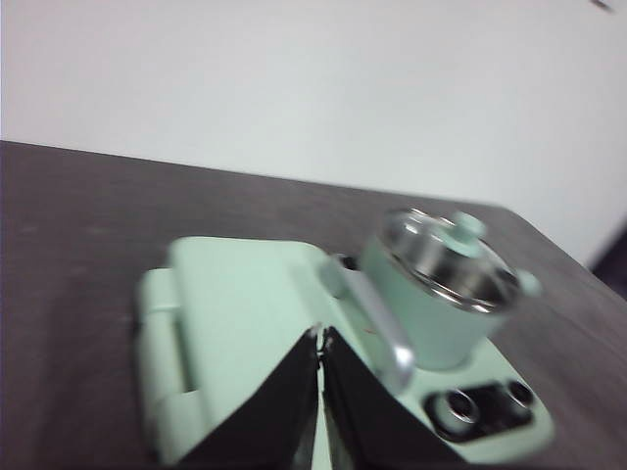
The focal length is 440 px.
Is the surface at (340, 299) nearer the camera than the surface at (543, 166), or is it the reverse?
The surface at (340, 299)
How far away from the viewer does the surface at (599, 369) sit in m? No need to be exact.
0.65 metres
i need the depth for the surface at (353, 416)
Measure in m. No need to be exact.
0.08 metres
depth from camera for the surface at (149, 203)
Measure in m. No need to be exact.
0.60 metres
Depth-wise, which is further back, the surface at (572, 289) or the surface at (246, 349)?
The surface at (572, 289)
